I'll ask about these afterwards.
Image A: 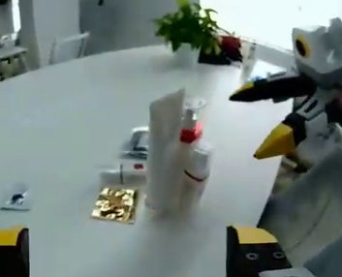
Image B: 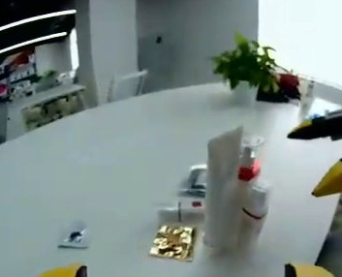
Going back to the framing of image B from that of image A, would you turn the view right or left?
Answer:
left
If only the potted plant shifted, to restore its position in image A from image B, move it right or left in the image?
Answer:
left
